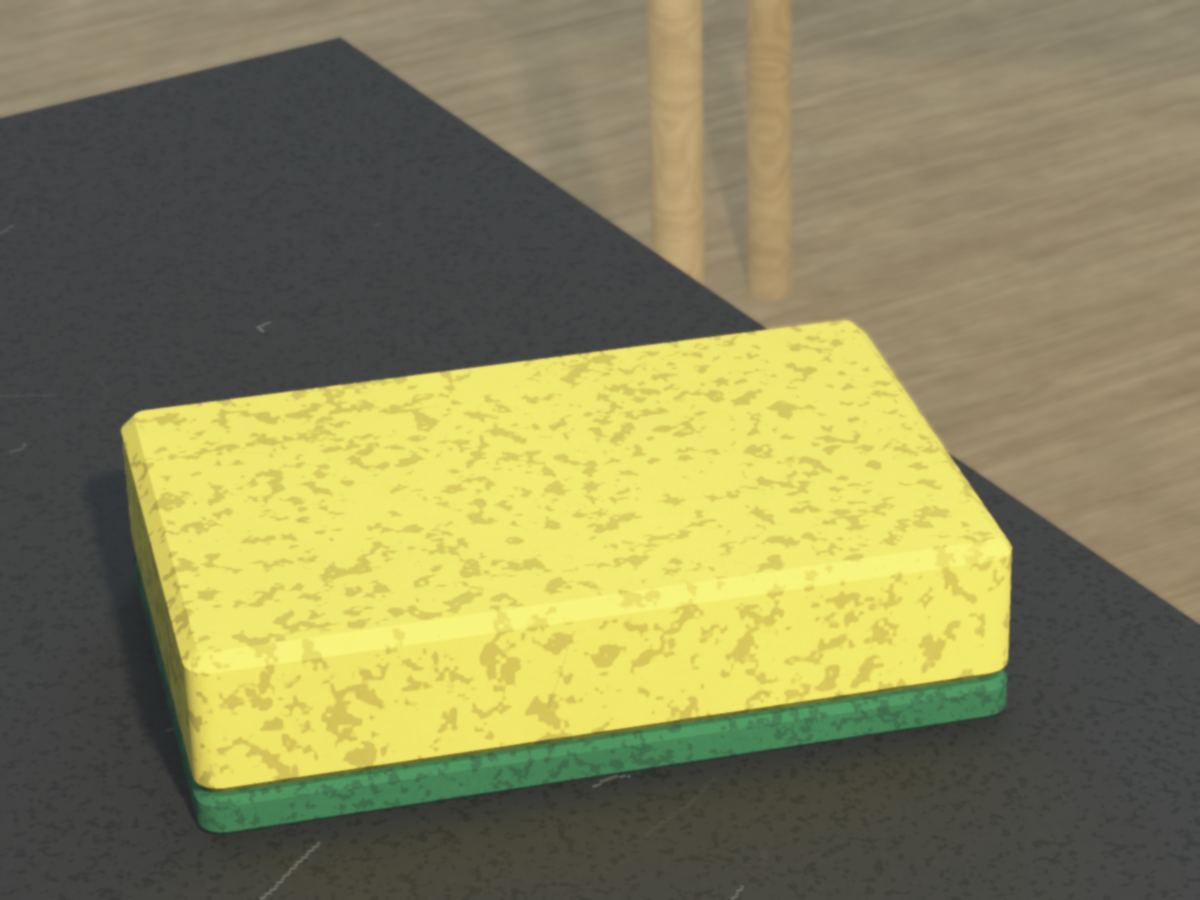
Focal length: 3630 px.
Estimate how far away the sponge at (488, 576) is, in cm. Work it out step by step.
Real size ≈ 11.7 cm
Opposite edges: (149, 628), (980, 501)
Size in pixels = sqrt((980 - 149)^2 + (628 - 501)^2) = 841 px
Distance from the camera = focal length * real size / size in pixels = 3630 * 11.7 / 841 = 50.5 cm
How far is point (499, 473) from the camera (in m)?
0.511
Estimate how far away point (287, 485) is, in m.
0.510
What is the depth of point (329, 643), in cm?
47.4
